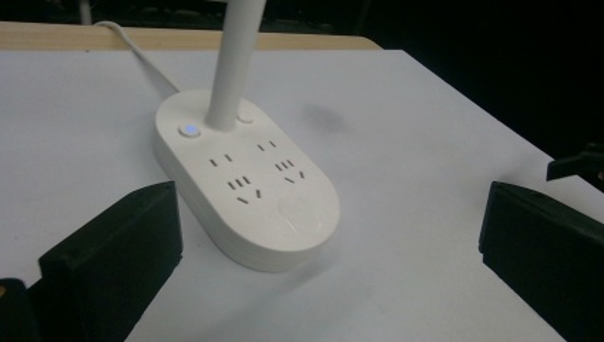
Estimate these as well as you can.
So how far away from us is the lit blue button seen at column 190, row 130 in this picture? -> 23.5 cm.
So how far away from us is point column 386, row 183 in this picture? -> 33.3 cm.
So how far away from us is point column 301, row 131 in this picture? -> 34.3 cm.
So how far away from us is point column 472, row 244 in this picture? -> 31.1 cm.
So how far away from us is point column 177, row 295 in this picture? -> 18.8 cm.
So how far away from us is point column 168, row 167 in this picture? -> 23.2 cm.
